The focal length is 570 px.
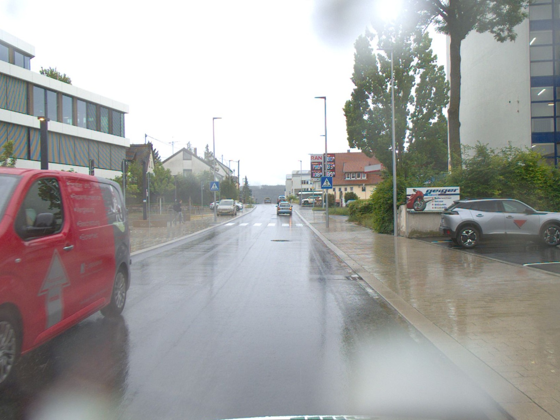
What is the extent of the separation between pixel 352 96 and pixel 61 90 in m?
37.5

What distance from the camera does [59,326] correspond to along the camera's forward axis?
5703 millimetres

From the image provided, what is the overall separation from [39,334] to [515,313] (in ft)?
19.4

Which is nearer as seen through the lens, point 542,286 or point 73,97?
point 542,286

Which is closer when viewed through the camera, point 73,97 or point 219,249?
point 219,249

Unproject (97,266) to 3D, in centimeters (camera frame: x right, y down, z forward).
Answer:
(-212, 62, 667)

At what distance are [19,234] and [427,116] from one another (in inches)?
1381

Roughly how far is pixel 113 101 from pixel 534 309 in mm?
69479

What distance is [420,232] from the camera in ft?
78.2

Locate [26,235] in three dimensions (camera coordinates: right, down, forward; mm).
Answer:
(-2225, 210, 5077)

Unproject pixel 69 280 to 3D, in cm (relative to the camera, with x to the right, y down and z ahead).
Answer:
(-221, 70, 606)

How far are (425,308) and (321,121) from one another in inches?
1103

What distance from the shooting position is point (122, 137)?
73.0 m

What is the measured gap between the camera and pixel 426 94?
38.2 m

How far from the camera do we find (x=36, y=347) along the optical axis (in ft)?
16.9

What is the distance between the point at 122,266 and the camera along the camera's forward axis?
7765 millimetres

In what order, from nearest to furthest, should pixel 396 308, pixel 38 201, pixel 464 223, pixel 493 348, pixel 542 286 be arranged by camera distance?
1. pixel 38 201
2. pixel 493 348
3. pixel 396 308
4. pixel 542 286
5. pixel 464 223

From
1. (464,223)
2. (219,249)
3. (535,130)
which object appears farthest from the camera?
(219,249)

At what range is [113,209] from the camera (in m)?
7.59

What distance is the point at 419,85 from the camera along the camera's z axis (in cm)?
3628

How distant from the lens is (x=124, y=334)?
6.76 meters

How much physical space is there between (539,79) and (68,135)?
161 ft

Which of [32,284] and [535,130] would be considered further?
[535,130]
